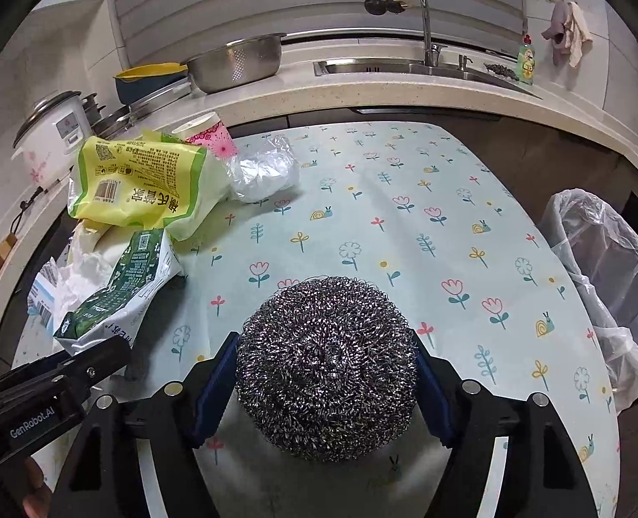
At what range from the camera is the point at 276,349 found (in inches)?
3.60

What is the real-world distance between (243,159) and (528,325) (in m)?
0.253

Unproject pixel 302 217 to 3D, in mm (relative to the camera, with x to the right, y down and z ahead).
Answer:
(-14, -35, 222)

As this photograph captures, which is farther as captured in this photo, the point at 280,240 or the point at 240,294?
the point at 280,240

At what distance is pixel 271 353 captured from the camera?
9.1 cm

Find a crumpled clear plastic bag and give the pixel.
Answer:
(264, 170)

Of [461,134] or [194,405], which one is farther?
[461,134]

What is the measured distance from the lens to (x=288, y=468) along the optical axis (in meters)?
0.098

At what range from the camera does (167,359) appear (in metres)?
0.146

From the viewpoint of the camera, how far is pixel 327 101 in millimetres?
358

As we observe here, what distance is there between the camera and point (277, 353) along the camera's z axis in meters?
0.091

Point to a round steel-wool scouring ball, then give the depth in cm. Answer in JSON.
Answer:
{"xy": [327, 370], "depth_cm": 8.5}

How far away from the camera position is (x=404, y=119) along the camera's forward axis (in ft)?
1.233

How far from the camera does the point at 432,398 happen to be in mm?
71

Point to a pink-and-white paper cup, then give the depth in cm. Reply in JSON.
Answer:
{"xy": [207, 134], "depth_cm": 25.2}

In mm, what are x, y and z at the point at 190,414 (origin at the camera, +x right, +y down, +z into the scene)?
(-39, 46, 62)

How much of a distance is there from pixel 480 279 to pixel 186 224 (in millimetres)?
223

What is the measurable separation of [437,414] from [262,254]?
164 millimetres

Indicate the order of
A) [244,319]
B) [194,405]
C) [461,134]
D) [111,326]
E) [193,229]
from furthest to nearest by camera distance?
1. [461,134]
2. [193,229]
3. [244,319]
4. [111,326]
5. [194,405]

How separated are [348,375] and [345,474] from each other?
0.063m

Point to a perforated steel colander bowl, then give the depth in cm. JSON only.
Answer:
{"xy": [237, 66], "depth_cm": 44.3}

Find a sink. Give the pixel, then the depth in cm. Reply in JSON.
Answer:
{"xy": [405, 68], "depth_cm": 67.2}
